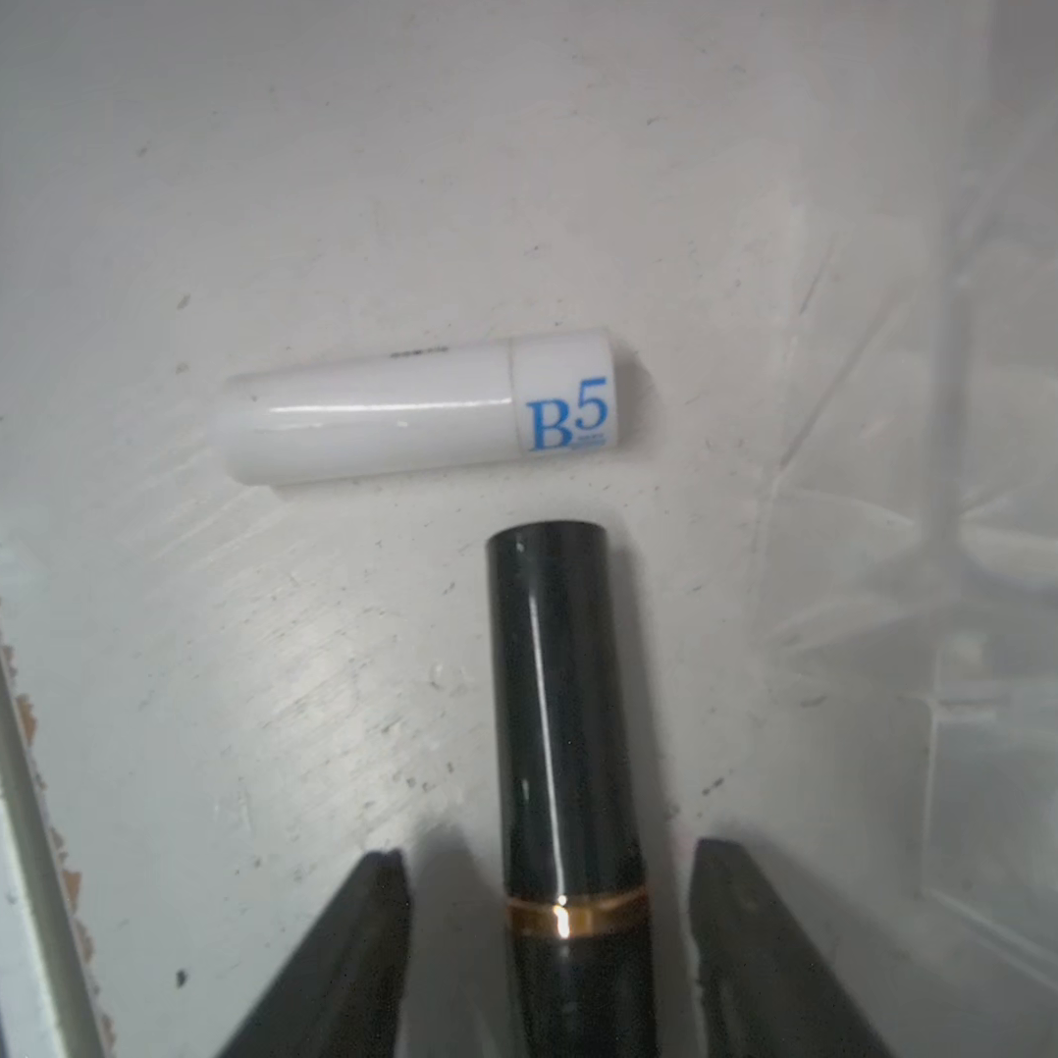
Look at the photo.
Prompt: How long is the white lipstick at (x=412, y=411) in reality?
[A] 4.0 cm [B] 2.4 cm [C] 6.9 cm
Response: C

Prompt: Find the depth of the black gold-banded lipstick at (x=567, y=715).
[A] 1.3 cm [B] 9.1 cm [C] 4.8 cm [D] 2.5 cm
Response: B

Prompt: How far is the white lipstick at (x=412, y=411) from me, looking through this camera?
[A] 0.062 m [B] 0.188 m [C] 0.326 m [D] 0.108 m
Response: D

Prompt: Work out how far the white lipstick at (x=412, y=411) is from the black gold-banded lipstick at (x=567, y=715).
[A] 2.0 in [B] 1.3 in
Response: A

